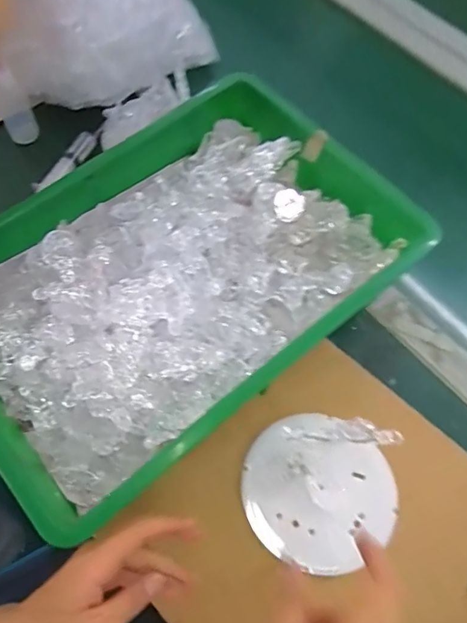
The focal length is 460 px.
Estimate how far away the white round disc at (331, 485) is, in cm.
40.3
